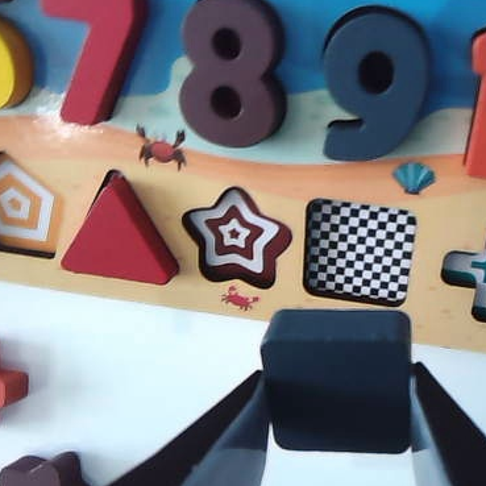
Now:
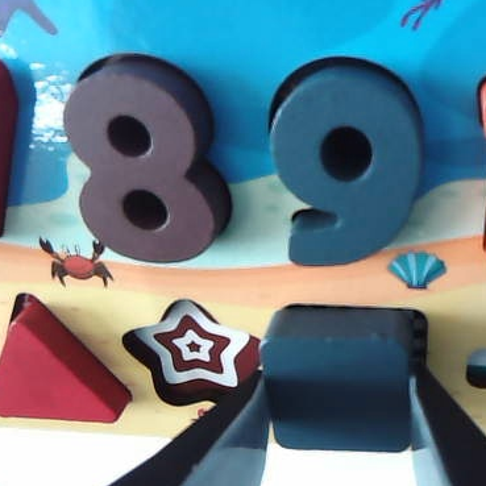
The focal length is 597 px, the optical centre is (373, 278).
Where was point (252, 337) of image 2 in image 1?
[281, 229]
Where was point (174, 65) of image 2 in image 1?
[265, 0]
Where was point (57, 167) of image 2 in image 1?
[163, 70]
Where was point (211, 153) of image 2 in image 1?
[278, 69]
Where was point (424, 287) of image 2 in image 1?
[417, 193]
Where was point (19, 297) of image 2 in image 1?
[109, 172]
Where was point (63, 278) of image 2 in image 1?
[148, 160]
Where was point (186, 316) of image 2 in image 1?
[233, 206]
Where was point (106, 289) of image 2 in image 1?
[178, 172]
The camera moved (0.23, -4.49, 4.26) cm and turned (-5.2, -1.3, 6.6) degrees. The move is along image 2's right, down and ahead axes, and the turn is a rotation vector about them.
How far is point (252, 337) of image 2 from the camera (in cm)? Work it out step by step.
In image 1: (281, 229)
Lens distortion: small
With the camera's turn undone = (281, 229) rotated by (5.2, 1.3, -6.6) degrees = (286, 185)
Shift in y = 185 − 337 = -152 px
Pixels from centre = 185 − 278 = -93 px
Depth = (focal length × move down − pixels from centre × move ahead) / shift = (597 × (-4.49) − (-93) × 4.26) / (-152) = (-2680.53 − (-396.18)) / (-152) = -2284.35 / (-152) = 15.0 cm
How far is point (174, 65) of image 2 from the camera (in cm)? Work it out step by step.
In image 1: (265, 0)
Lens distortion: small
With the camera's turn undone = (265, 0) rotated by (5.2, 1.3, -6.6) degrees = (238, -53)
Shift in y = -53 − 65 = -118 px
Pixels from centre = -53 − 278 = -331 px
Depth = (focal length × move down − pixels from centre × move ahead) / shift = (597 × (-4.49) − (-331) × 4.26) / (-118) = (-2680.53 − (-1410.06)) / (-118) = -1270.47 / (-118) = 10.8 cm
